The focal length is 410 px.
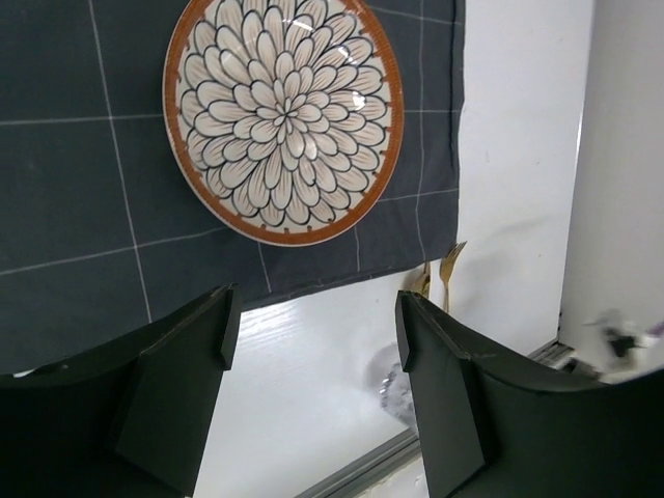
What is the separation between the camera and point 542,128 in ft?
1.848

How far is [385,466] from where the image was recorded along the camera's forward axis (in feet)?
1.711

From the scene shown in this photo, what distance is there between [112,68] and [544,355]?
0.758 meters

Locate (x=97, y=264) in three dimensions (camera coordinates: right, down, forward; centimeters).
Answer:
(-16.1, 0.8, 27.6)

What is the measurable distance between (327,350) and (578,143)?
1.698 ft

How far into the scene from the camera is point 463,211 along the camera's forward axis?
50.1 centimetres

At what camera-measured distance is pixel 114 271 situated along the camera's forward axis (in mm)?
283

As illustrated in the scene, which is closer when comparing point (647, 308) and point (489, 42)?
point (489, 42)

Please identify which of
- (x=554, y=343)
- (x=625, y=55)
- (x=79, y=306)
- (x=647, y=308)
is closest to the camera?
(x=79, y=306)

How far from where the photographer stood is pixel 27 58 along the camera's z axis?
0.236 m

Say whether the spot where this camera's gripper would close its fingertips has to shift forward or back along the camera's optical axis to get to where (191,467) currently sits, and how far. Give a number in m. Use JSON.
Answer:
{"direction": "back", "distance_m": 0.040}

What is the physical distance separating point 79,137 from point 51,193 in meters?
0.040

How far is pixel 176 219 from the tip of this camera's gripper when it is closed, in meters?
0.189

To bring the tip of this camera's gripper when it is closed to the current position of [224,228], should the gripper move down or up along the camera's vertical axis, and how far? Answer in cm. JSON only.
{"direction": "up", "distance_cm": 3.6}

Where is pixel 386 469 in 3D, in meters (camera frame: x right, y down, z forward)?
(0.070, 0.279, 0.521)

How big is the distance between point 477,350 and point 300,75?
298 mm

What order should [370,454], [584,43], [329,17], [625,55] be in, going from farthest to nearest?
[625,55] → [584,43] → [370,454] → [329,17]

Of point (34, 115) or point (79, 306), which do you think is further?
point (79, 306)

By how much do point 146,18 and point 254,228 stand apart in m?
0.156

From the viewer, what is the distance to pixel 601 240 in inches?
27.58

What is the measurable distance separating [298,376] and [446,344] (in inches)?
13.24

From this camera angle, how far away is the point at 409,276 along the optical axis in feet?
1.541

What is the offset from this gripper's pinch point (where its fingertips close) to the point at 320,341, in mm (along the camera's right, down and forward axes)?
(-6, 74, 264)

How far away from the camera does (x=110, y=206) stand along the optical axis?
275mm

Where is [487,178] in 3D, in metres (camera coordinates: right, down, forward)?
(0.197, -0.094, 0.515)

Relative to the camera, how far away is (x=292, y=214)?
342mm

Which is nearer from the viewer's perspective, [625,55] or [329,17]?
[329,17]
